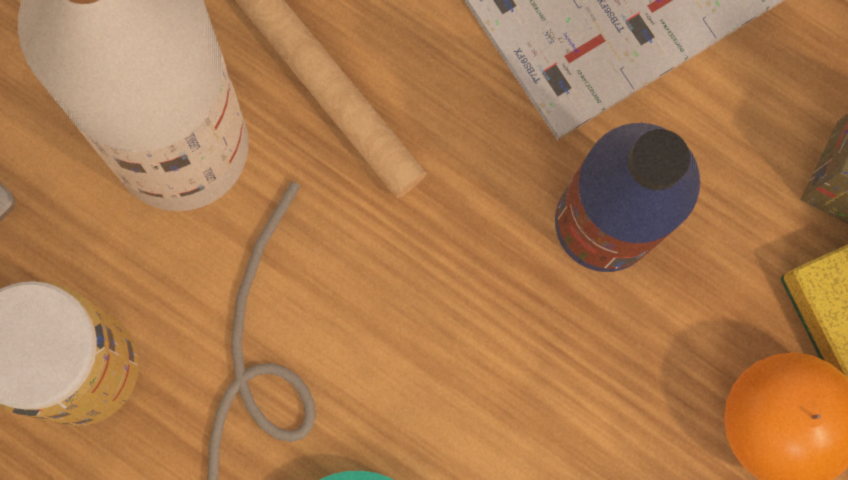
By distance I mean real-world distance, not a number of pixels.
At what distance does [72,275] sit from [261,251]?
119mm

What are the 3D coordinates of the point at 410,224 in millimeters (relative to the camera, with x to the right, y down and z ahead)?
(-9, -10, 872)

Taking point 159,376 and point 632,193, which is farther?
point 159,376

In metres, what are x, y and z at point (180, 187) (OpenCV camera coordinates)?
(-0.144, -0.031, 0.807)

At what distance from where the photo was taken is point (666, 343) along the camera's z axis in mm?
864

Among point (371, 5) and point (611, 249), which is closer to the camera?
point (611, 249)

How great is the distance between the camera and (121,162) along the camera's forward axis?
2.459 feet

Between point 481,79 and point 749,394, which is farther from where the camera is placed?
point 481,79

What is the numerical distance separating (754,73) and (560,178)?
0.485ft

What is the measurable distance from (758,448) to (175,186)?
37.2cm

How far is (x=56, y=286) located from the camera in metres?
0.739

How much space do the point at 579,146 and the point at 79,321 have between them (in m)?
0.343

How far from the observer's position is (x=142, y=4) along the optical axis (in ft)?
1.992

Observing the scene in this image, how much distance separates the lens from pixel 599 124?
0.889m

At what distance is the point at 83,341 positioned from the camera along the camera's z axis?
0.716 m

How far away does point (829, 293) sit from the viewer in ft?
2.762

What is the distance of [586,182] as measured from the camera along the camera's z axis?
2.478 ft
